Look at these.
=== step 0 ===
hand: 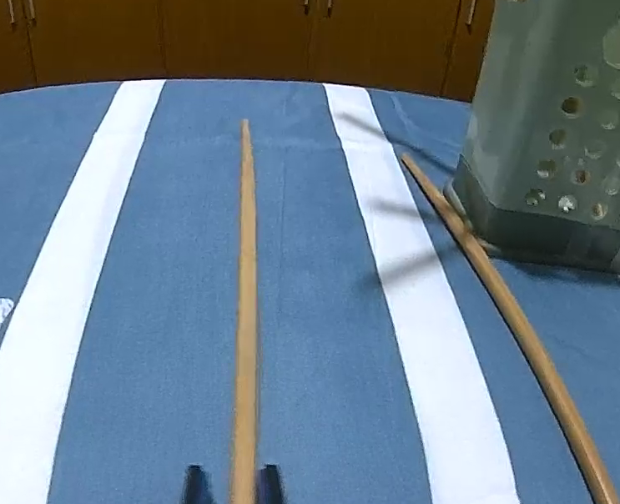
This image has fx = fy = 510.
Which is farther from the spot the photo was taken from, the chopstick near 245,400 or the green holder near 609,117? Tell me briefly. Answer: The green holder lies farther out.
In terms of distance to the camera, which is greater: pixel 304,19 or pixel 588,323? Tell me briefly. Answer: Pixel 304,19, it's more distant.
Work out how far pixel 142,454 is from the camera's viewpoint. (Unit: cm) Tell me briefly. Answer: Roughly 12.1 cm from the viewpoint.
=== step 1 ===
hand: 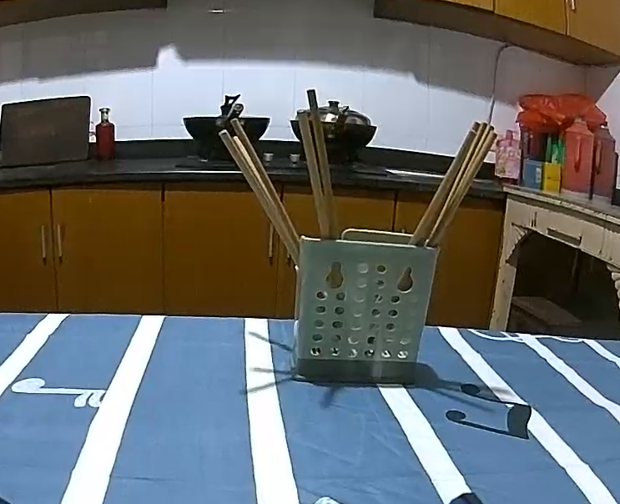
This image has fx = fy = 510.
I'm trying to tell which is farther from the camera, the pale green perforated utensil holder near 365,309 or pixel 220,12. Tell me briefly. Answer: Looks like pixel 220,12.
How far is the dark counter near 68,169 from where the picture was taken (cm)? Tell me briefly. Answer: It's roughly 167.6 cm from the lens.
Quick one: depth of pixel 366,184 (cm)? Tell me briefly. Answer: It's roughly 166.7 cm from the lens.
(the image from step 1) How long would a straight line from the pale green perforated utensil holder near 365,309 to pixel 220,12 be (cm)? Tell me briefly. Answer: My estimate is 191.7 cm.
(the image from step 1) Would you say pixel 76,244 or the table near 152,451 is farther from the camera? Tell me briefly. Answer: It would be pixel 76,244.
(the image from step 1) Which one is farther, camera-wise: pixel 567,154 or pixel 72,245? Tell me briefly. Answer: The more distant is pixel 567,154.
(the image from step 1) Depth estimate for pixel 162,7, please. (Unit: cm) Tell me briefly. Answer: That's 195.9 cm.
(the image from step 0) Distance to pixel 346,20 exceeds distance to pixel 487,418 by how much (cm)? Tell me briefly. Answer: About 110.3 cm.
